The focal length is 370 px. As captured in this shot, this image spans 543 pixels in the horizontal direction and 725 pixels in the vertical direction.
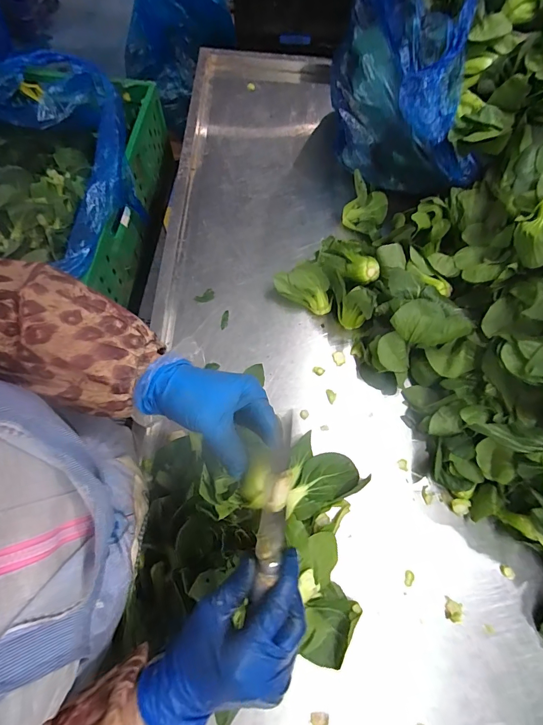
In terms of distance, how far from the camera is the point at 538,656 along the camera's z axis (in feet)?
1.367

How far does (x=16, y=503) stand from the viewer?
8.16 inches

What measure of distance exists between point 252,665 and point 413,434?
1.136 feet

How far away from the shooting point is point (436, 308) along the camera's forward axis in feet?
1.486

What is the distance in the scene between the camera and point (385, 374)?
51.2 centimetres

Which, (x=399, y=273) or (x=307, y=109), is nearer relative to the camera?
(x=399, y=273)

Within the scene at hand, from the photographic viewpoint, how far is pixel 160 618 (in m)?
0.390

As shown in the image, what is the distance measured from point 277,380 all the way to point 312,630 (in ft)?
0.961

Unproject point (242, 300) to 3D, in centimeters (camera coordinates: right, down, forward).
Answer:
(-4.3, -9.3, 55.8)

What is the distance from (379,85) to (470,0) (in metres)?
0.123

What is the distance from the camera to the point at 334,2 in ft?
3.648

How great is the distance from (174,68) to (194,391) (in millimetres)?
1606

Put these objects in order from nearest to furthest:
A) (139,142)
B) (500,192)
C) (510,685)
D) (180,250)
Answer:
(510,685), (500,192), (180,250), (139,142)

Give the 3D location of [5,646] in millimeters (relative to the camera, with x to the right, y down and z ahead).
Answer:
(-133, 142, 186)

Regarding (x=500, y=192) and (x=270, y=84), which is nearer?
(x=500, y=192)

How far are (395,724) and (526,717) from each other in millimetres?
144

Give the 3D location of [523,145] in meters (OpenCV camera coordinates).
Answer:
(0.307, -0.264, 0.454)

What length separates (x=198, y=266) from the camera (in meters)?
0.580

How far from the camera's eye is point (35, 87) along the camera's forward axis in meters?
0.769

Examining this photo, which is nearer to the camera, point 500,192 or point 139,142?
point 500,192

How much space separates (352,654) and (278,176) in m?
0.693

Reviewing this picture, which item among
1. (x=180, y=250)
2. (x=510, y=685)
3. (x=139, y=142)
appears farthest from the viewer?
(x=139, y=142)

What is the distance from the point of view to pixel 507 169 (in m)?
0.471
